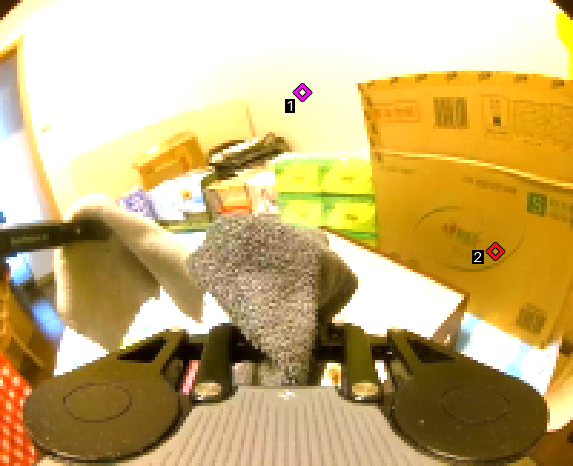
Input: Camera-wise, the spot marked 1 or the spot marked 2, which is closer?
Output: the spot marked 2
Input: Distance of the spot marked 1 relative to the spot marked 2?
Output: 52.1 inches
